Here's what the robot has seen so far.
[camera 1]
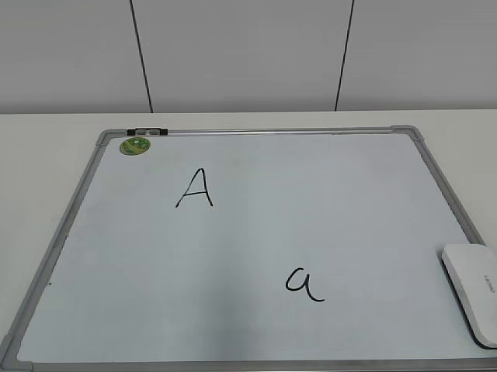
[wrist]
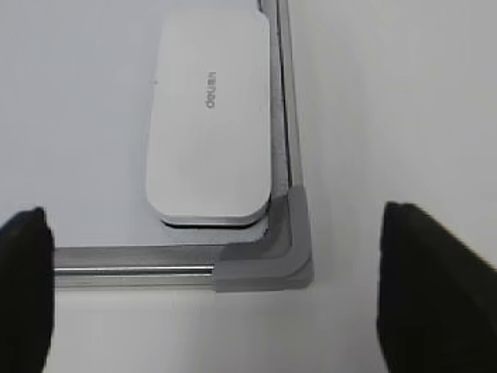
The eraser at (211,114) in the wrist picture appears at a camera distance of 13.5 in.
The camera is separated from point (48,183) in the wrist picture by 14.4 in.
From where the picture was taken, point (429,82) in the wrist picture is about 15.6 in away.
